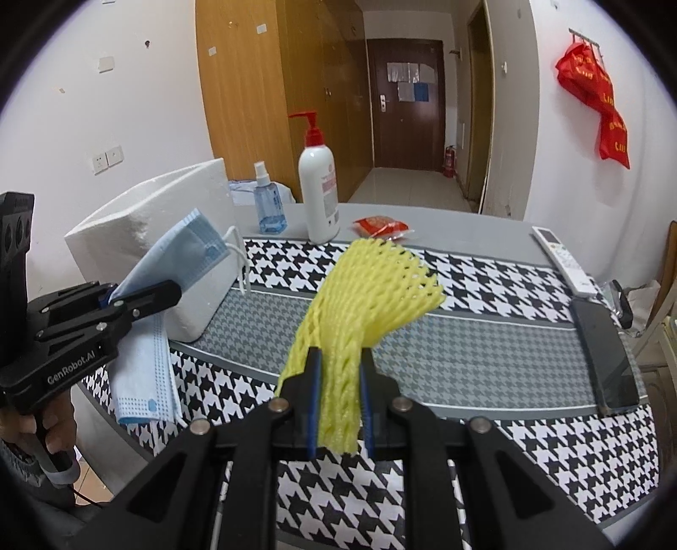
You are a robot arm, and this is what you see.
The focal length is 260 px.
The surface at (510, 186) lies at a distance from the surface at (137, 238) of about 66 inches.
Looking through the camera, the surface at (144, 163) is about 37 inches away.
The surface at (473, 120) has a depth from the camera of 75 inches.
